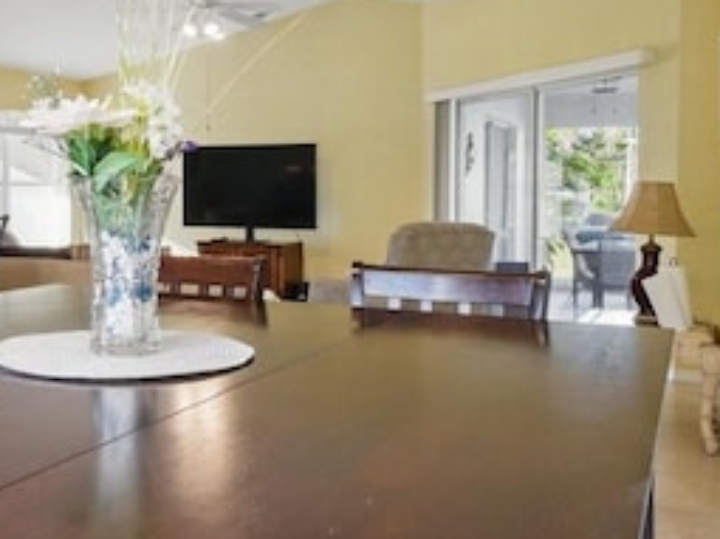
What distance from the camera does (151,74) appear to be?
1.71 metres

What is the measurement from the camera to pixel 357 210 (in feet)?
25.3

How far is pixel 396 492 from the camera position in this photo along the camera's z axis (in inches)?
37.5

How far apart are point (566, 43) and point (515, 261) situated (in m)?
1.53

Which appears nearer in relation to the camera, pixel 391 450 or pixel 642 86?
pixel 391 450

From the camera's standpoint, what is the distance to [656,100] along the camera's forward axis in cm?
576

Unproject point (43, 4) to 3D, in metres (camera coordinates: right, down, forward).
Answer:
(-2.20, -1.85, 6.32)

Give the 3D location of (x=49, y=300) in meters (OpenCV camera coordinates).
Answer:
(-0.77, 0.08, 2.32)

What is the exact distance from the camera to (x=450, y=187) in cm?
743

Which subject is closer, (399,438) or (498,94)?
(399,438)

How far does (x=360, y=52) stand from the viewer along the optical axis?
7596 millimetres

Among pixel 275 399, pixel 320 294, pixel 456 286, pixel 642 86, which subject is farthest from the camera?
pixel 320 294

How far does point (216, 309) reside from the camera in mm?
2271

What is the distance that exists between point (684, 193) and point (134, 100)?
453 centimetres

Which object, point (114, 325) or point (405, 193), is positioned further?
point (405, 193)

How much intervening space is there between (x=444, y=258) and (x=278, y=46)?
3.29 meters

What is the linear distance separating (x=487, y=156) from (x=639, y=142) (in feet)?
5.17

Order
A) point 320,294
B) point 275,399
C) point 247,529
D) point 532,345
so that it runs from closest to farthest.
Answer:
1. point 247,529
2. point 275,399
3. point 532,345
4. point 320,294

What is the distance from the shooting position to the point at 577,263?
6.69 meters

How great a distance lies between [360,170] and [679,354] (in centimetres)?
362

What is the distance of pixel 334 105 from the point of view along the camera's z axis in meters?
7.75

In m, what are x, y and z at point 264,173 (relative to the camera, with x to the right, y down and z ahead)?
(-0.80, -0.80, 7.86)

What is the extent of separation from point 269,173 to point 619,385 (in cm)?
650
